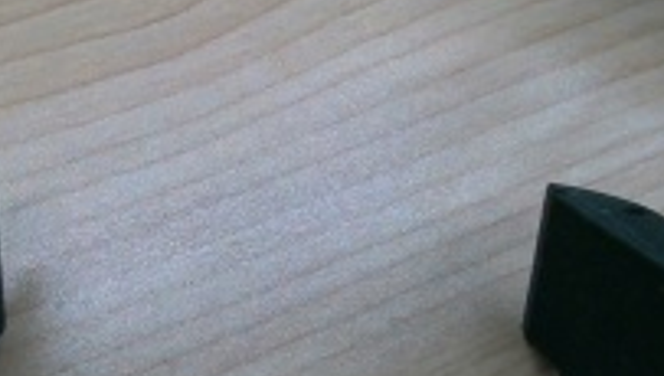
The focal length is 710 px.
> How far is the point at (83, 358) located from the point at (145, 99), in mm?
46 millimetres
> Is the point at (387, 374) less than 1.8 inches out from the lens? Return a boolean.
false
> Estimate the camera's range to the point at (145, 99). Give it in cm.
12.1 centimetres
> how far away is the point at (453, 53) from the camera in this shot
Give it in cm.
13.7 centimetres
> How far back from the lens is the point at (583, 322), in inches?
3.5 inches
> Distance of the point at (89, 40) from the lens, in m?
0.125 metres
